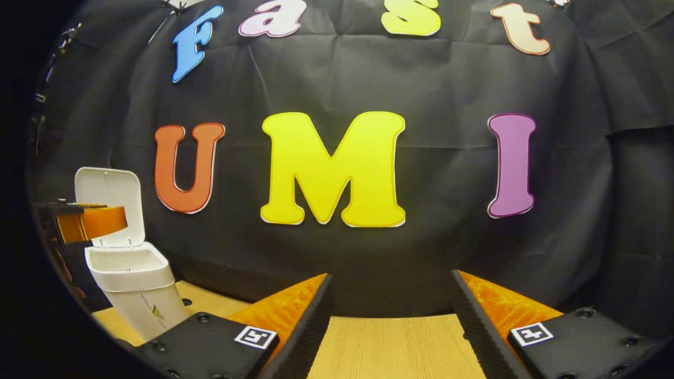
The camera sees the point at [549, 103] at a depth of 43.3 cm.
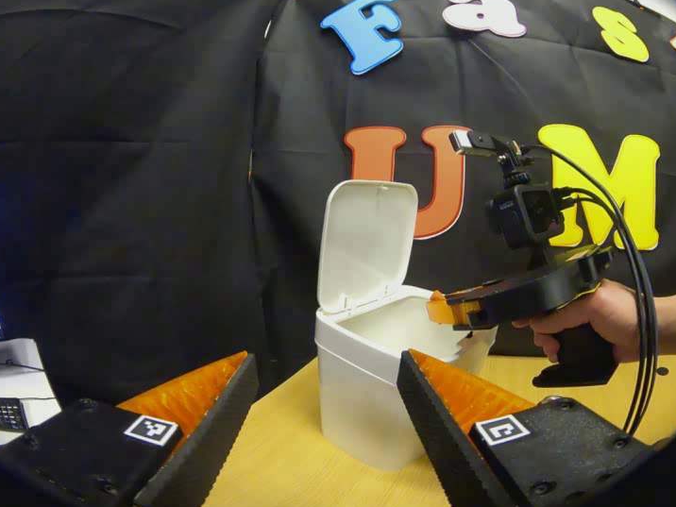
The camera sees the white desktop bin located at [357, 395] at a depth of 33.0 cm.
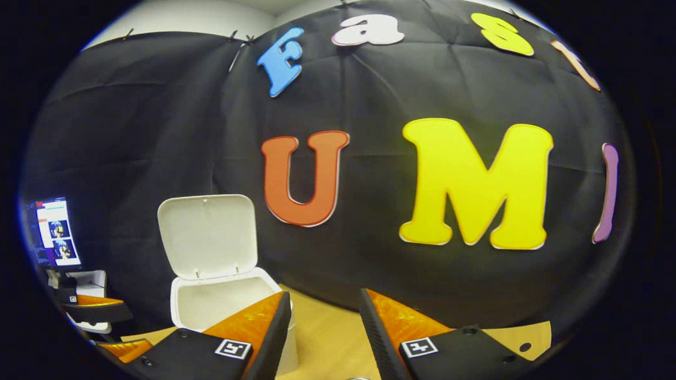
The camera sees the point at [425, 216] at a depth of 40.0 cm.
